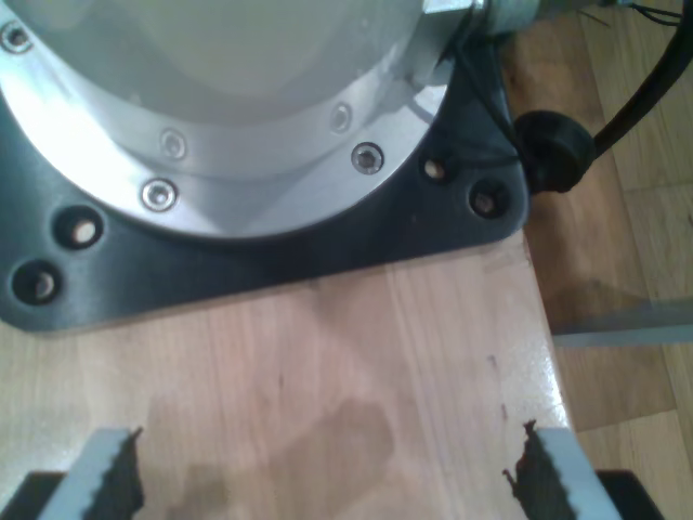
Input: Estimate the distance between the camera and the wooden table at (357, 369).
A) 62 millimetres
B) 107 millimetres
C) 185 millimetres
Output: C
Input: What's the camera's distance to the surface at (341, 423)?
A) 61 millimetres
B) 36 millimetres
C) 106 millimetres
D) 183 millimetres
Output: D
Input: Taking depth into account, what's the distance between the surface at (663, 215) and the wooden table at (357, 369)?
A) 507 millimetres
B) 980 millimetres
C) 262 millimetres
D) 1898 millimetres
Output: B
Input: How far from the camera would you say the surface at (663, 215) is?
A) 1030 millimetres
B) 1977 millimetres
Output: A
